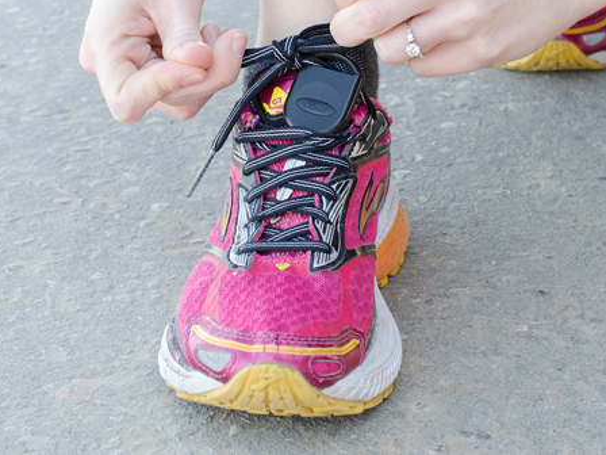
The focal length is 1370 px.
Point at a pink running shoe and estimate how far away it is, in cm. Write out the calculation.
Location: (295, 247)
Edge pixels: (273, 412), (328, 27)
Span in pixels = √((328 - 273)² + (412 - 27)²) = 389 px
Actual span ≈ 17.5 cm
Distance from the camera = focal length × actual span / span in pixels = 1370 × 17.5 / 389 = 61.6 cm
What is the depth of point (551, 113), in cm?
82.6
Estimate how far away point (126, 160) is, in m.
0.775
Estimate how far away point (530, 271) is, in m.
0.680
